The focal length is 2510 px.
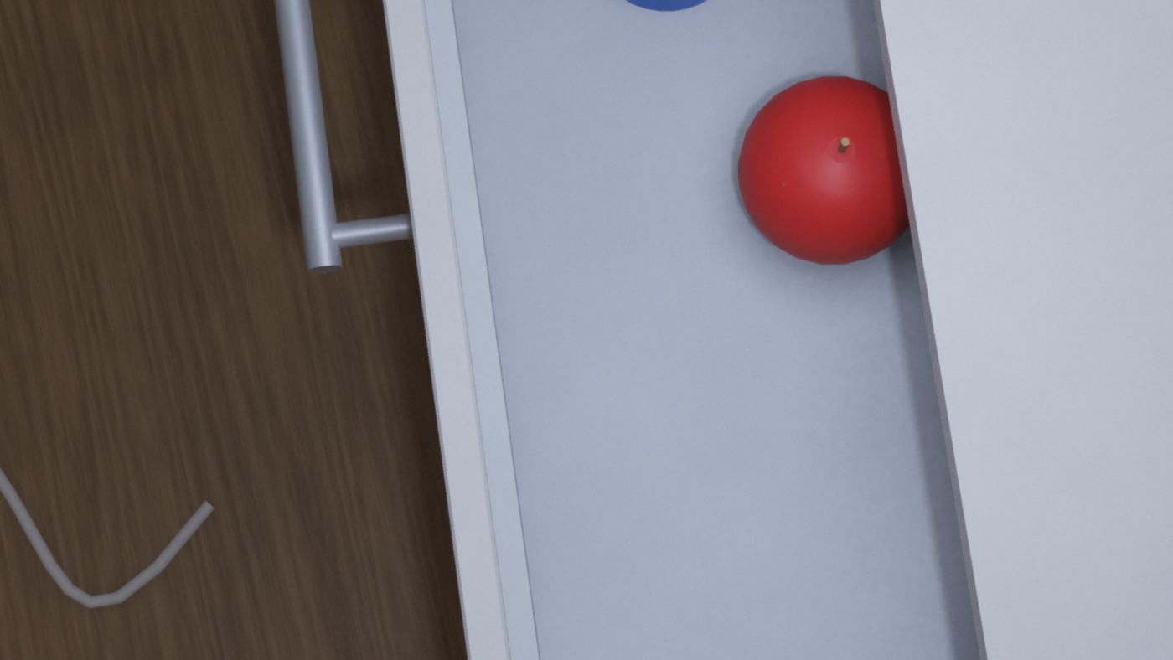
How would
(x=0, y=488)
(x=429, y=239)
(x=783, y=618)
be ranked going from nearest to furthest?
(x=429, y=239), (x=783, y=618), (x=0, y=488)

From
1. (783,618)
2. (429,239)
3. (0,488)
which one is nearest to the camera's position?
(429,239)

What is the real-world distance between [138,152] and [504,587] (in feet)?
1.586

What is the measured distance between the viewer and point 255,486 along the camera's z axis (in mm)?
1129

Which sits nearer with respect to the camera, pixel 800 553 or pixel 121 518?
pixel 800 553

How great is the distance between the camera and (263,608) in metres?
1.120

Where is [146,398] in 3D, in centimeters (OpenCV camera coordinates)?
(-19.9, 3.1, 113.5)

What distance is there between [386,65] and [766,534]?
16.90 inches

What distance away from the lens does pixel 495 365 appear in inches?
29.38

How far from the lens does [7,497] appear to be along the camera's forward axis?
1.122m

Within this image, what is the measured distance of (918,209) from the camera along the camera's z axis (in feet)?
2.375

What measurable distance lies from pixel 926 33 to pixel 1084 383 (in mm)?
112

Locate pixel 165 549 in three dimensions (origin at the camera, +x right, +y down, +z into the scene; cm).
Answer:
(-18.8, 9.8, 111.9)

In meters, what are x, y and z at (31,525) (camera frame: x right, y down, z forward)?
(-0.248, 0.087, 1.120)

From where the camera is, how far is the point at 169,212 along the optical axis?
45.27 inches

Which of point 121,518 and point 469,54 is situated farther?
point 121,518

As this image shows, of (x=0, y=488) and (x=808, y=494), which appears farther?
(x=0, y=488)

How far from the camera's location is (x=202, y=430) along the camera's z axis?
1133mm

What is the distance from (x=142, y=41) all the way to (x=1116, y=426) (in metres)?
0.596

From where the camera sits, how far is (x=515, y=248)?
2.696ft

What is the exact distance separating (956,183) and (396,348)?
46.0 centimetres

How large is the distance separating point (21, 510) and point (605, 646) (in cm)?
41.2

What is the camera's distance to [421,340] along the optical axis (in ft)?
3.742
